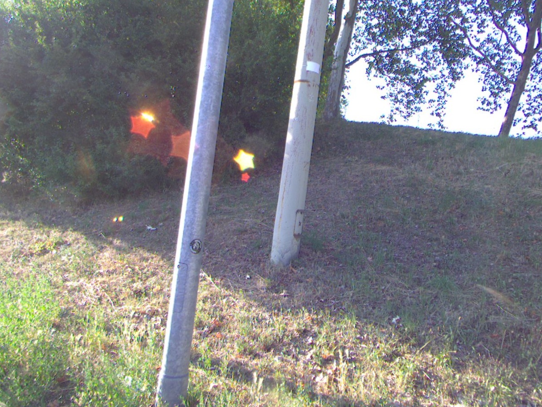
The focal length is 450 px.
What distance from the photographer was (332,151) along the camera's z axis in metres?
11.4

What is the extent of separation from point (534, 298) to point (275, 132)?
271 inches

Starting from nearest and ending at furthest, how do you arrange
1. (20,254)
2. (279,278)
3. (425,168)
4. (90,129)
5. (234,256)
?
1. (279,278)
2. (234,256)
3. (20,254)
4. (90,129)
5. (425,168)

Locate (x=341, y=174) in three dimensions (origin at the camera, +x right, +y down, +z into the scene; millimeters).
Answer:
(1559, -618, 9736)

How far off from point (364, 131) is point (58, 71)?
307 inches

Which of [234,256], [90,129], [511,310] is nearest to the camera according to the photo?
[511,310]

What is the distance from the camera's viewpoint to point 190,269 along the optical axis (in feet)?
19.4

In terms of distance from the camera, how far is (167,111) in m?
9.82

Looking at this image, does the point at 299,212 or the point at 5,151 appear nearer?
the point at 299,212

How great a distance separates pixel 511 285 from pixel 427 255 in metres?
1.12

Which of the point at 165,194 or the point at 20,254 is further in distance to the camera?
the point at 165,194

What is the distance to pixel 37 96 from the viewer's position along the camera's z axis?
29.9ft

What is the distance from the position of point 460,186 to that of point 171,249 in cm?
548

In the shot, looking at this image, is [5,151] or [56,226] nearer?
[56,226]

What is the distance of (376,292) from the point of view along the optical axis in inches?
194

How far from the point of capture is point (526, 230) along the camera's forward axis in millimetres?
6531

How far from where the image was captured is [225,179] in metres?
9.47

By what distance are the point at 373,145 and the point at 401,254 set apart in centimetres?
628

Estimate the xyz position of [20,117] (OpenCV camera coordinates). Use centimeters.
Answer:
(-495, -164, 943)

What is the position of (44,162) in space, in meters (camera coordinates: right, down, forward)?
(-4.51, -0.77, 9.46)

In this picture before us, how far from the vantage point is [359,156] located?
10931mm

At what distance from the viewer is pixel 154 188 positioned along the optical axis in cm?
949

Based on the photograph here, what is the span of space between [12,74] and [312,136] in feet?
22.0
